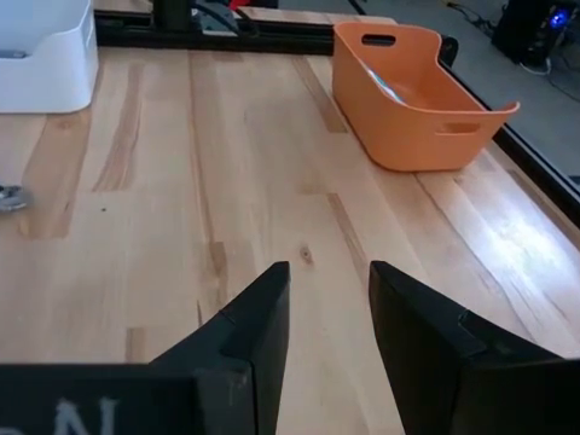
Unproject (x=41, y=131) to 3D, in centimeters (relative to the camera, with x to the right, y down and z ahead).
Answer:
(-23.2, -8.1, 36.9)

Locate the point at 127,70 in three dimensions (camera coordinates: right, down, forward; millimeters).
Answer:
(-194, -175, 469)

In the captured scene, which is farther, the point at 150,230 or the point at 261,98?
the point at 261,98

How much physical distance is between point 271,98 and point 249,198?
0.18m

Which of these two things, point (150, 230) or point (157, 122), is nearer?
point (150, 230)

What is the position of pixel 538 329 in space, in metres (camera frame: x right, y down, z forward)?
(0.182, 0.082, 0.280)

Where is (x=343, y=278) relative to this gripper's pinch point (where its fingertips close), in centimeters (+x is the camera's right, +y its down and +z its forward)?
(2.7, 2.8, 18.3)

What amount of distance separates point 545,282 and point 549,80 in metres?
3.25

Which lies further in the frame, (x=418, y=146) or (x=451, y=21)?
(x=451, y=21)

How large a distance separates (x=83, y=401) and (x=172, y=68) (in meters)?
0.51

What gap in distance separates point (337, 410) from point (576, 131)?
2830 millimetres

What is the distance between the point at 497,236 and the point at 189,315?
27.1 cm

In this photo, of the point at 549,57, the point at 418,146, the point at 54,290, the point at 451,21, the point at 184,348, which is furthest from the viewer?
the point at 451,21

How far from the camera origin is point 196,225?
311 millimetres

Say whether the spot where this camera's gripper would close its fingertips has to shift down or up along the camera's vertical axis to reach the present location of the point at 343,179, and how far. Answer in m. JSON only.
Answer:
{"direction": "up", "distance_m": 0.054}

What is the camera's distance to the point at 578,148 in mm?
2201

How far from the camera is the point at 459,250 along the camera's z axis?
0.33m

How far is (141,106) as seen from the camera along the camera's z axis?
1.375ft

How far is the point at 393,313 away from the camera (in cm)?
8.8

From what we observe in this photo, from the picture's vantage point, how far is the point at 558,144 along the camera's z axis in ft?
7.24

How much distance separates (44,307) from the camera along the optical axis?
0.808 feet

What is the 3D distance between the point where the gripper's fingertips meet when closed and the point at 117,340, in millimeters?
183

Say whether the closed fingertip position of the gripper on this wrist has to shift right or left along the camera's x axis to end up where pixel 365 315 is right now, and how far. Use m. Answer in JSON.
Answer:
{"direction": "right", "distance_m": 0.039}

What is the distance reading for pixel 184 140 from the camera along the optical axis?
0.39m

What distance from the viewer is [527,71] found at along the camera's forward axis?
2910 mm

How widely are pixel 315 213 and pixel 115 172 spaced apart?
0.18 meters

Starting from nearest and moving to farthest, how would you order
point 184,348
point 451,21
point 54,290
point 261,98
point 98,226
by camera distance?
point 184,348 < point 54,290 < point 98,226 < point 261,98 < point 451,21
